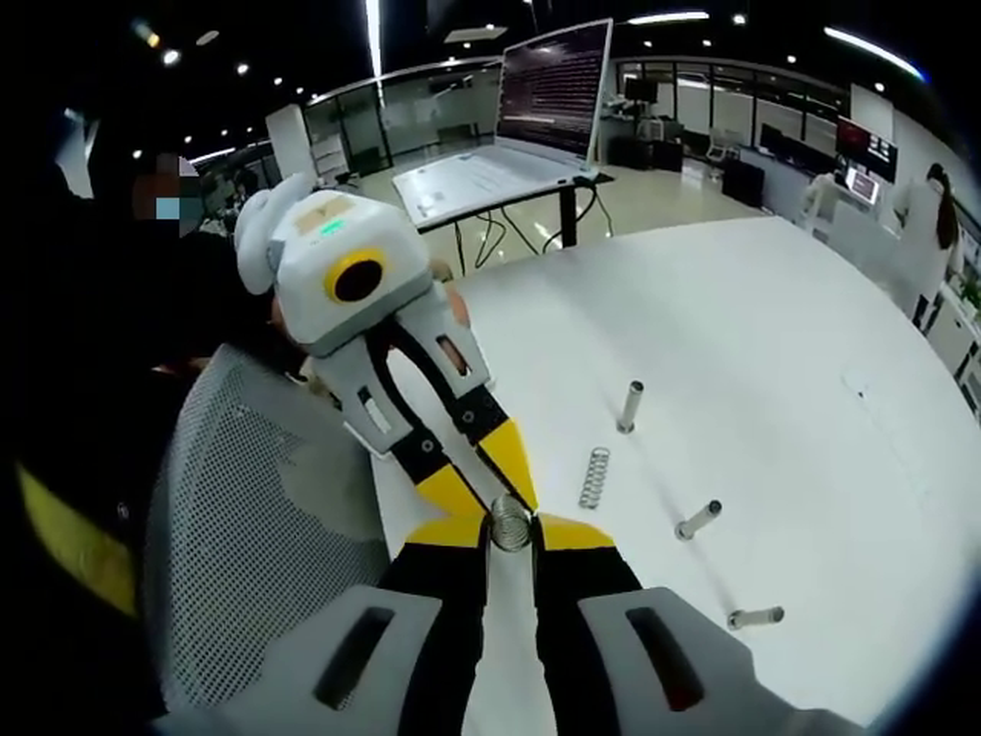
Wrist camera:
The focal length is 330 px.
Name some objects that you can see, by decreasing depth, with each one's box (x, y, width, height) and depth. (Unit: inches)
- grey mesh chair: [705, 127, 35, 52]; 119.3 in
- metal pin: [616, 380, 28, 54]; 10.7 in
- metal pin: [674, 500, 48, 41]; 7.7 in

